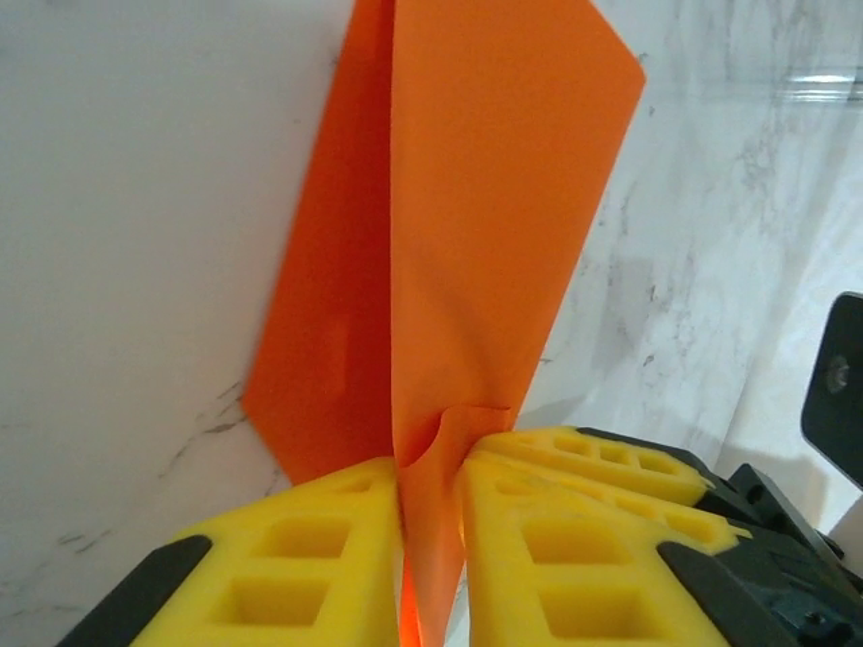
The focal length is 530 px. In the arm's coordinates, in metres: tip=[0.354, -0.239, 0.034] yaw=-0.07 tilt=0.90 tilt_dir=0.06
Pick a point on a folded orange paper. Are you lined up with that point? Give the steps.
Folded orange paper: at (472, 229)
Spot straight below the gripper: (351, 438)
Offset right in the picture: about 0.039 m
Offset up in the picture: about 0.036 m
Picture right, in the arm's axes = (cos(yaw), sin(yaw)) = (cos(-0.07), sin(-0.07)) = (0.998, -0.070)
Picture up, in the arm's axes = (-sin(yaw), cos(yaw)) = (0.070, 0.998)
Move = offset right * picture right + offset up * picture up = 0.039 * (0.998, -0.070) + 0.036 * (0.070, 0.998) = (0.041, 0.033) m
Target = tip + move = (0.354, -0.239) + (0.041, 0.033) = (0.395, -0.206) m
Distance to move = sqrt(0.041^2 + 0.033^2) = 0.053 m
Lined up (within 0.02 m)? 0.053 >= 0.02, so no
